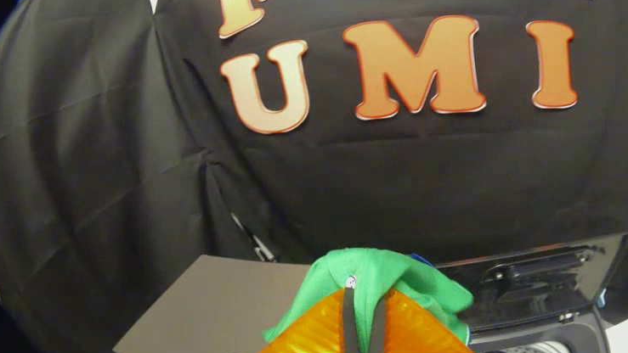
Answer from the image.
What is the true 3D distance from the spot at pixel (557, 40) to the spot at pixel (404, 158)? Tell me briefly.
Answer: Going straight from the spot at pixel (557, 40) to the spot at pixel (404, 158) covers 67.2 cm.
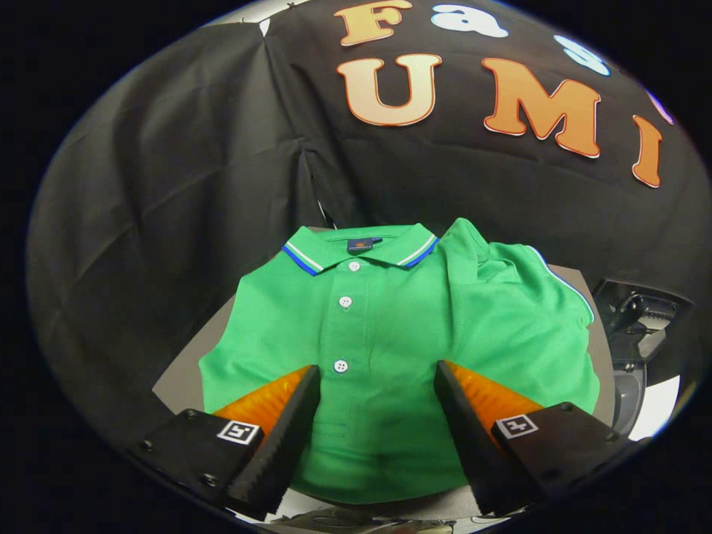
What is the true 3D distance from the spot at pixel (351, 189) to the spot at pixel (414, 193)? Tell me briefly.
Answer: Going straight from the spot at pixel (351, 189) to the spot at pixel (414, 193) covers 23.1 cm.
